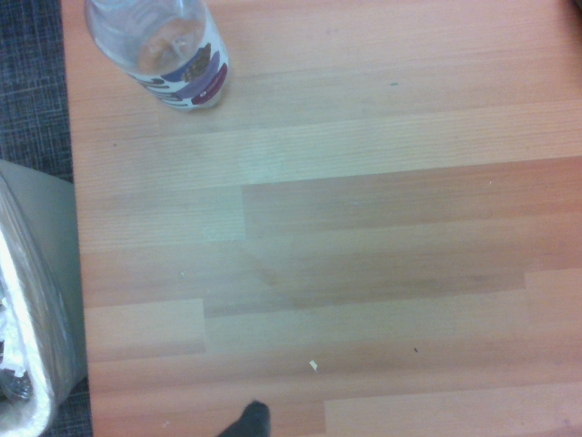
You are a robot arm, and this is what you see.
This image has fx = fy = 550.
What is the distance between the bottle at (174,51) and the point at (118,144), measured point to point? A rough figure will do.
15 centimeters

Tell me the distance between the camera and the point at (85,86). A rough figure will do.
45 centimeters

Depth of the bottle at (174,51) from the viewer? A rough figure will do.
33 centimeters

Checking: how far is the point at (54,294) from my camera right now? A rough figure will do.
58 centimeters

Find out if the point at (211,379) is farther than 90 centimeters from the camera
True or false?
false

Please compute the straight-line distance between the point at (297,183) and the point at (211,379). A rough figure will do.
17 centimeters

